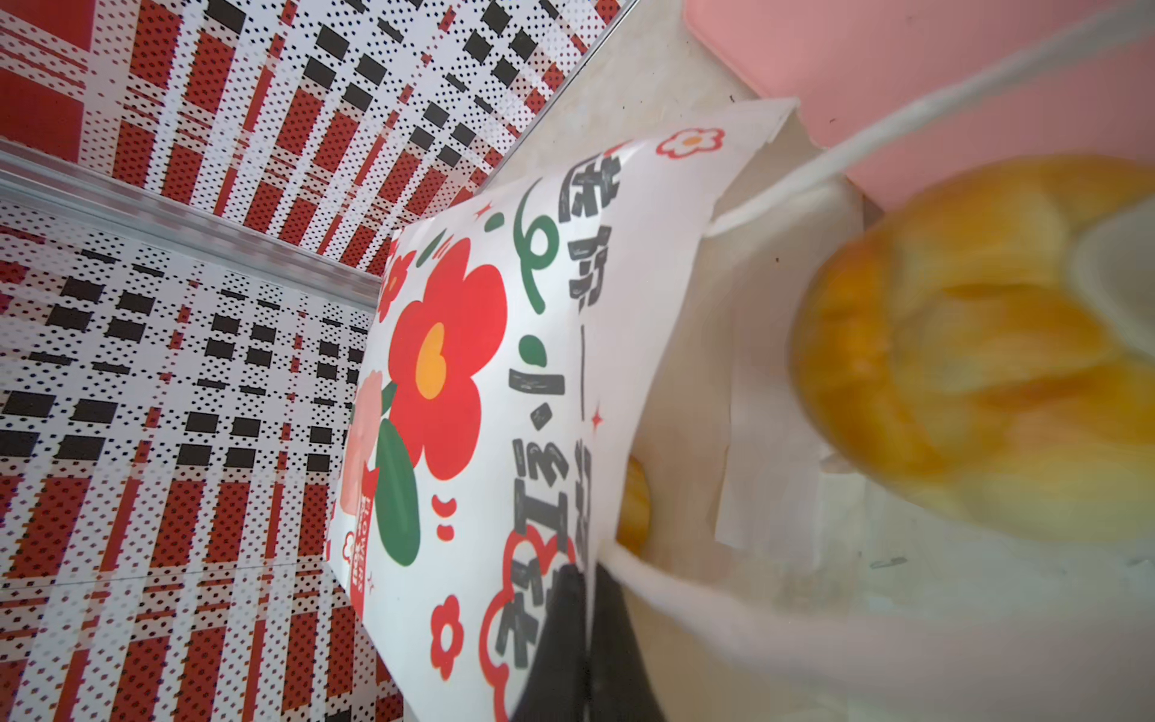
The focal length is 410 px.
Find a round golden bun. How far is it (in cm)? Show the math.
Position in the image: (976, 389)
Opposite edges: (972, 171), (972, 521)
Size in the image = 521 - 171 = 350 px
True size ~ 7.3 cm
Depth = focal length * true size / size in the image = 410 * 7.3 / 350 = 8.6 cm
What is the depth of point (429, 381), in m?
0.170
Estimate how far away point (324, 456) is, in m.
0.456
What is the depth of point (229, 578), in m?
0.355
